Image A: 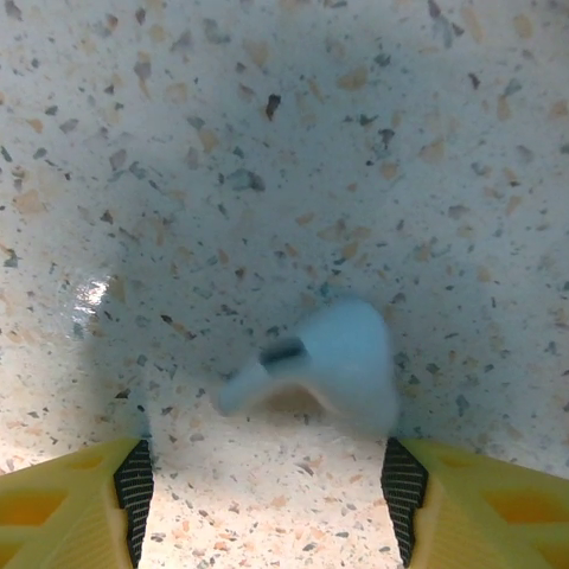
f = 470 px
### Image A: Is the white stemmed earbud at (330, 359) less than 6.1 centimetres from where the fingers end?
Yes.

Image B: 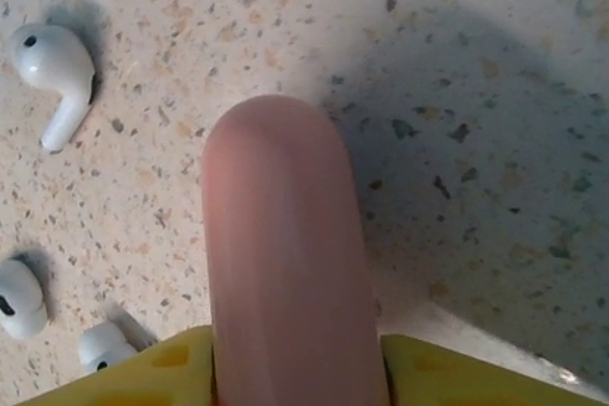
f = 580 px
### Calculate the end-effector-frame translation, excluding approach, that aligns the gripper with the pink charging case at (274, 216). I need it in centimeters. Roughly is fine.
Slide 0 centimetres left and 3 centimetres up.

